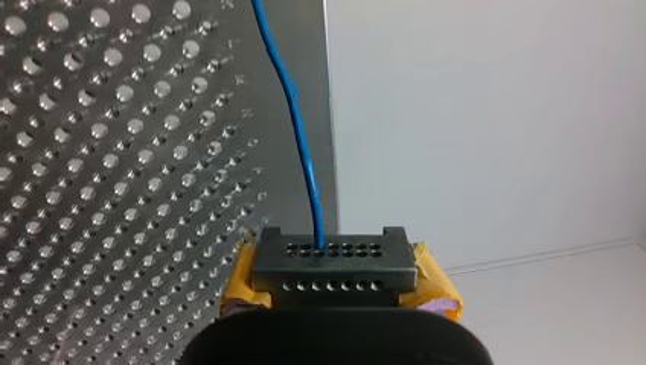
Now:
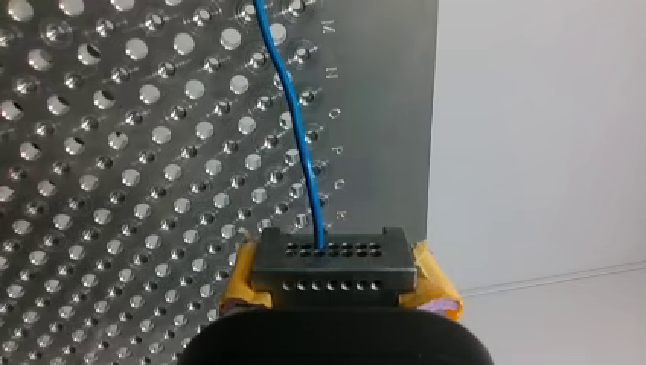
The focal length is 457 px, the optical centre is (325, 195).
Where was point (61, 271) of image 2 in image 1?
[34, 266]
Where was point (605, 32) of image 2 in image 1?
[556, 27]
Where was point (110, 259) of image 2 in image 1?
[74, 256]
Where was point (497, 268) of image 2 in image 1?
[457, 247]
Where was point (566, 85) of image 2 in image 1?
[519, 77]
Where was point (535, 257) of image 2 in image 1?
[492, 237]
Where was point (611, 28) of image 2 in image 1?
[562, 23]
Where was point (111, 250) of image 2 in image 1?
[75, 249]
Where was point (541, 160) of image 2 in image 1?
[497, 147]
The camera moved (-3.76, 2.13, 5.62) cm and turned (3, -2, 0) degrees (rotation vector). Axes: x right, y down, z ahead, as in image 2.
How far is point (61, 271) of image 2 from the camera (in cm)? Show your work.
Same point in image 1: (34, 266)
Lens distortion: small
With the camera's turn undone = (34, 266) rotated by (-3, 2, 0) degrees = (53, 289)
Disparity in y = 289 - 271 = 18 px
Pixels from centre = 289 - 195 = 94 px
Depth = (focal length * move down - pixels from centre * move ahead) / disparity = (457 * 2.13 - 94 * 5.62) / 18 = (973.41 - 528.28) / 18 = 445.13 / 18 = 24.7 cm
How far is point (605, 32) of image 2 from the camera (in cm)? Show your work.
Same point in image 1: (556, 27)
Lens distortion: small
With the camera's turn undone = (556, 27) rotated by (-3, 2, 0) degrees = (572, 51)
Disparity in x = 572 - 605 = -33 px
Pixels from centre = 572 - 325 = 247 px
Depth = (focal length * move right - pixels from centre * move ahead) / disparity = (457 * (-3.76) - 247 * 5.62) / (-33) = (-1718.32 - 1388.14) / (-33) = -3106.46 / (-33) = 94.1 cm
